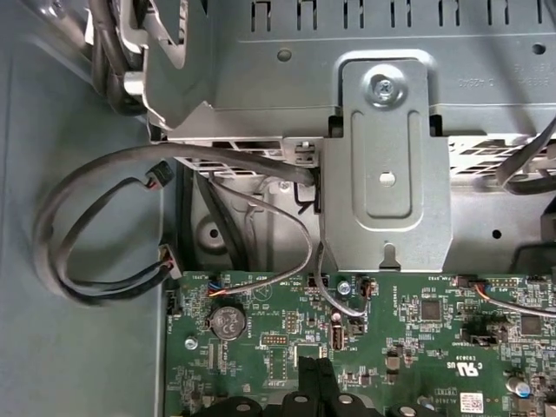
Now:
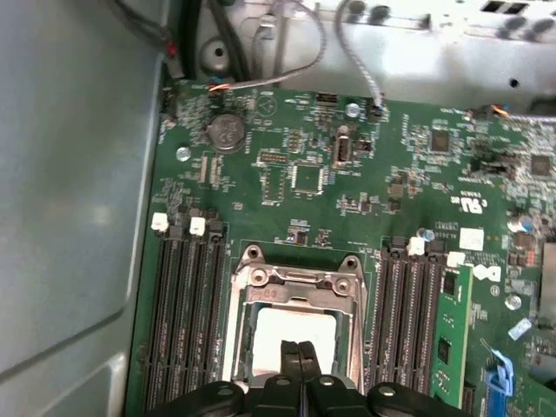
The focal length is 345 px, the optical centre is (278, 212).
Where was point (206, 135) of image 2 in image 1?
[210, 327]
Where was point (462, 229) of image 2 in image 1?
[461, 394]
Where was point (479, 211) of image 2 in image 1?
[476, 374]
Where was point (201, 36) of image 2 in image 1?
[195, 214]
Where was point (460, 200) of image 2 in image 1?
[456, 365]
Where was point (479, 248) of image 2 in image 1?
[481, 411]
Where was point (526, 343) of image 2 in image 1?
out of view
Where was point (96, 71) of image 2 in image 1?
[106, 341]
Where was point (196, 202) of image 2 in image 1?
[207, 388]
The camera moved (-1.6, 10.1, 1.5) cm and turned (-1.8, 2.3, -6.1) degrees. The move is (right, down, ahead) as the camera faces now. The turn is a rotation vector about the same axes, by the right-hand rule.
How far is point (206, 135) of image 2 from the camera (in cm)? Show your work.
Match in image 1: (210, 327)
Lens distortion: small
With the camera's turn undone = (210, 327) rotated by (1.8, -2.3, 6.1) degrees = (185, 308)
Parallax in y = 308 - 135 = 173 px
Pixels from centre = 308 - 212 = 96 px
Depth = (focal length * move down - pixels from centre * move ahead) / parallax = (345 * 10.1 - 96 * 1.5) / 173 = (3484.5 - 144) / 173 = 3340.5 / 173 = 19.3 cm
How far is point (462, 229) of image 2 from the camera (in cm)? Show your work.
Match in image 1: (461, 394)
Lens distortion: small
With the camera's turn undone = (461, 394) rotated by (1.8, -2.3, 6.1) degrees = (422, 394)
Parallax in y = 394 - 229 = 165 px
Pixels from centre = 394 - 212 = 182 px
Depth = (focal length * move down - pixels from centre * move ahead) / parallax = (345 * 10.1 - 182 * 1.5) / 165 = (3484.5 - 273) / 165 = 3211.5 / 165 = 19.5 cm
